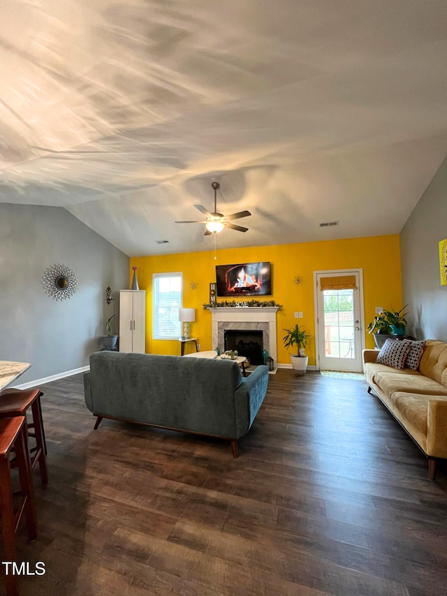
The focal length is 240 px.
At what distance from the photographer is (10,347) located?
153 inches

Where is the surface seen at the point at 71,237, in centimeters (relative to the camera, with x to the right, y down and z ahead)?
(-318, -127, 501)

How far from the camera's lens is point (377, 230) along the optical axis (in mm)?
4848

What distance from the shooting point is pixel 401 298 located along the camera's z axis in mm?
4828

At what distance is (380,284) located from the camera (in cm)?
493

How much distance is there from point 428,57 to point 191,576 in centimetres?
345

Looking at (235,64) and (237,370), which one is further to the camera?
(237,370)

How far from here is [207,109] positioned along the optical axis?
6.53ft

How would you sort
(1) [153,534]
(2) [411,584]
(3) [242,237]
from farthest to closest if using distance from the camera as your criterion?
(3) [242,237] → (1) [153,534] → (2) [411,584]

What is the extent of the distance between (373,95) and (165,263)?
540 centimetres

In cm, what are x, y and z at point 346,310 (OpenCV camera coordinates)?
(260, 27, 509)

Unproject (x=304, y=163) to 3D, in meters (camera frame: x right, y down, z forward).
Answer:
(1.19, -1.99, 3.54)

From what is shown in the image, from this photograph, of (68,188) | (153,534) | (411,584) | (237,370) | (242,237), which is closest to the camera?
(411,584)

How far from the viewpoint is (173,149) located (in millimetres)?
2648

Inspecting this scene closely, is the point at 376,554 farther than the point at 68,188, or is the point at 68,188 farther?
the point at 68,188

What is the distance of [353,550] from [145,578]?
112 cm

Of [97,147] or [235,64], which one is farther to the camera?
[97,147]

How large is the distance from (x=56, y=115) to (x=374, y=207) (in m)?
4.67

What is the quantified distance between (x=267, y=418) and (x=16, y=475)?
8.24 ft

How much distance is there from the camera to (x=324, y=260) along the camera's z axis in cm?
526

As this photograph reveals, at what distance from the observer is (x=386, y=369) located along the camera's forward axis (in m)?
3.36

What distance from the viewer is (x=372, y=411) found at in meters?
3.11

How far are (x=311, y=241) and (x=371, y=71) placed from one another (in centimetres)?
378
